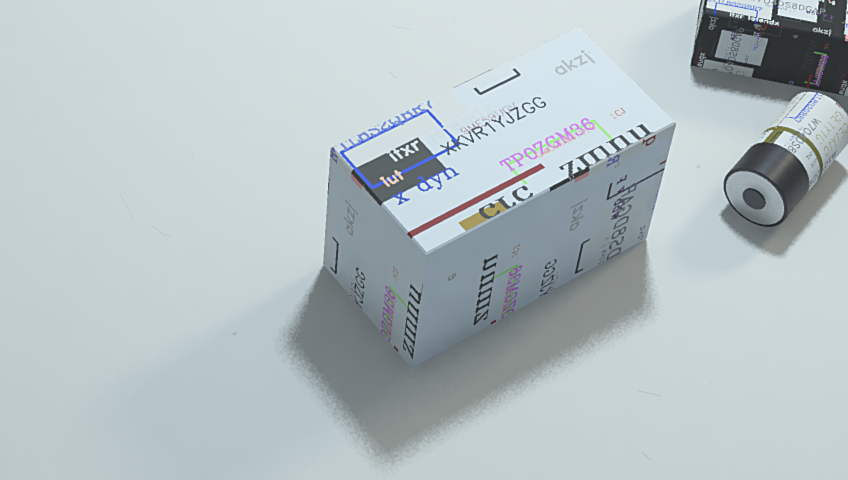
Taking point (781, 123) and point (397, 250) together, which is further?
point (781, 123)

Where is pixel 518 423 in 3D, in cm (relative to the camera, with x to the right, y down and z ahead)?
(3.9, 7.7, 85.8)

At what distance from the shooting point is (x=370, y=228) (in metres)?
0.843

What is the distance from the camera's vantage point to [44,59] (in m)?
0.965

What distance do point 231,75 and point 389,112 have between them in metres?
0.077

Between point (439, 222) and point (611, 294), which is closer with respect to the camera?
point (439, 222)

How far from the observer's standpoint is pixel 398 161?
2.750 ft

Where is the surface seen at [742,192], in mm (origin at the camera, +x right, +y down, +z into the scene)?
(143, -21, 927)

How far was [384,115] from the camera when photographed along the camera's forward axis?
960 millimetres

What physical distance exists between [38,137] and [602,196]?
0.261m

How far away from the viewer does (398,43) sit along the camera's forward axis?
0.990 metres

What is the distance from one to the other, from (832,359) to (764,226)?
0.244 feet

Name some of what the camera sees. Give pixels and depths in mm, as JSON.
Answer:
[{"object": "battery", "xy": [787, 159], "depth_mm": 918}]

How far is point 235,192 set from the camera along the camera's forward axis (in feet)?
3.031

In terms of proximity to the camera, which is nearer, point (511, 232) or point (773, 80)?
point (511, 232)

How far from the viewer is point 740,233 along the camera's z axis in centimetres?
93.2

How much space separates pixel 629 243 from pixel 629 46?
0.417ft

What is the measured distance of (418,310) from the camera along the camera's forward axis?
2.751ft
